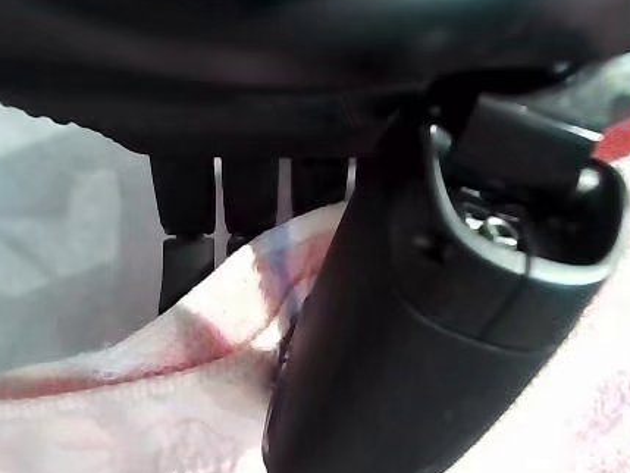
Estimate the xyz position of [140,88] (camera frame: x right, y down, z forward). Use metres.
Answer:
(-0.025, -0.021, 0.064)

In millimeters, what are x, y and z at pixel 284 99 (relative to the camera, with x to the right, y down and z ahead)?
(-4, -19, 64)

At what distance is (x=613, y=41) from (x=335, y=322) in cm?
5.4

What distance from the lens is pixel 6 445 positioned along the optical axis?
14.3 cm

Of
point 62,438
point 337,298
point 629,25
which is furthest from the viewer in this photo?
point 62,438

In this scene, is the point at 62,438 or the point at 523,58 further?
the point at 62,438

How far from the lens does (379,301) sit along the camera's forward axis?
0.224ft

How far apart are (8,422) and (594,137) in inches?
7.06

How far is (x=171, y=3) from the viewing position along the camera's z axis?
2.06 inches

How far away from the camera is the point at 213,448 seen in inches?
5.35

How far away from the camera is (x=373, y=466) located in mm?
74

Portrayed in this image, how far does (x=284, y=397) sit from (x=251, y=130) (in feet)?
0.173

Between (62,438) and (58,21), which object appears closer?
(58,21)

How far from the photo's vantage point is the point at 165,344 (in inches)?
4.75

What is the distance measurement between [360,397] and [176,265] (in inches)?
3.35

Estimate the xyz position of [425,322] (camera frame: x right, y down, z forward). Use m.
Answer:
(0.015, 0.012, 0.062)

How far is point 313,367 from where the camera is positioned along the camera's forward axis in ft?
0.269

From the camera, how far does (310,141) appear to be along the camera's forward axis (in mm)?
77

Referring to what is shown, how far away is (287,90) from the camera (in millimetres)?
62

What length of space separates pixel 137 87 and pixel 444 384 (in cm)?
6.2

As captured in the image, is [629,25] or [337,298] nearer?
[629,25]

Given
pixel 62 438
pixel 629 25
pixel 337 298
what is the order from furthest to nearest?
pixel 62 438 → pixel 337 298 → pixel 629 25
